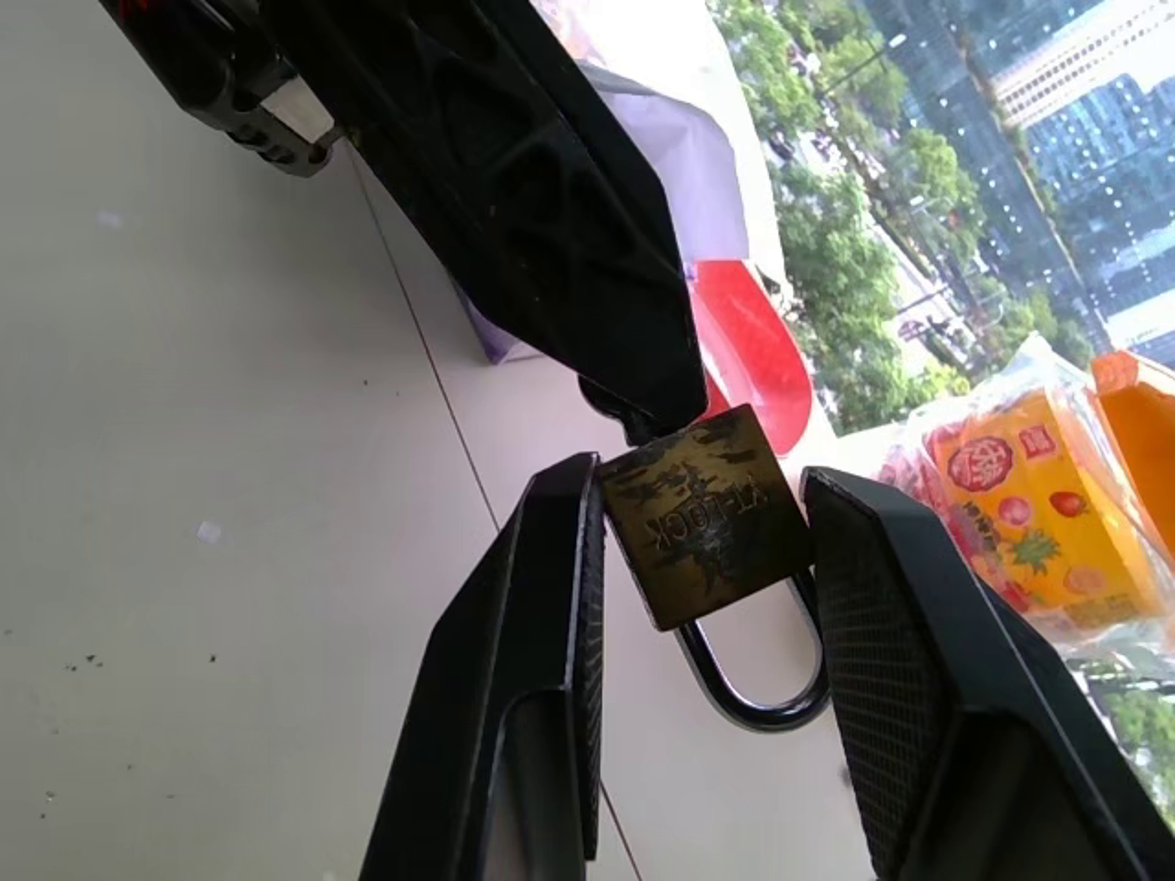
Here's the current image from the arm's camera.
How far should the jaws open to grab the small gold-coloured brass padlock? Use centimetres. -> 2.4
